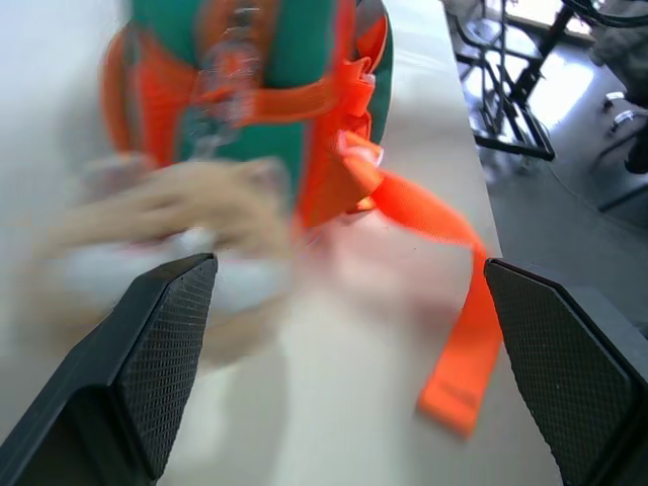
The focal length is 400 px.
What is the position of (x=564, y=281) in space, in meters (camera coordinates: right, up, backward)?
(0.048, -0.007, -0.079)

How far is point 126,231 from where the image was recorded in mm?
109

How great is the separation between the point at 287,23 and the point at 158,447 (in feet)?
0.450

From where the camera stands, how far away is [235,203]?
11.9cm

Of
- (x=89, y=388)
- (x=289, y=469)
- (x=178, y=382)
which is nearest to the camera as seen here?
(x=89, y=388)

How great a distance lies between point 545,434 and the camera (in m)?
0.076

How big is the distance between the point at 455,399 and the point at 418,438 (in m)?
0.027

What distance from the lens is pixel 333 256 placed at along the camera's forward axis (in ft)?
0.758

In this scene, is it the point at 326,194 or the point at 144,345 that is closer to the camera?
the point at 144,345

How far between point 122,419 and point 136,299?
2.1 centimetres

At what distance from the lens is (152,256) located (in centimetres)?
10.8

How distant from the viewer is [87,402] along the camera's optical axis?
56 mm

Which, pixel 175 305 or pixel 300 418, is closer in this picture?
pixel 175 305

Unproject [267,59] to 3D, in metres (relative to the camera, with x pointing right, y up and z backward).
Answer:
(-0.021, 0.069, -0.149)

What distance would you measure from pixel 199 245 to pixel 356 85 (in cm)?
10.0

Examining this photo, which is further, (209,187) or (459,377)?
(459,377)

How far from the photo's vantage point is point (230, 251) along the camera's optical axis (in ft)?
0.389

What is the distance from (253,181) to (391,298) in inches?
4.81

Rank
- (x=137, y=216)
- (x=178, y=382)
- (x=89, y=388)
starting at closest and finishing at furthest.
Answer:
1. (x=89, y=388)
2. (x=178, y=382)
3. (x=137, y=216)

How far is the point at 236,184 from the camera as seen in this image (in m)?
0.122

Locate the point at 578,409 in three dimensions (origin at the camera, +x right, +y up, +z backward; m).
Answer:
(0.044, -0.028, -0.068)

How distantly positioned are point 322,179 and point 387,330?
3.32 inches

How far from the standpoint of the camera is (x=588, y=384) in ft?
0.216
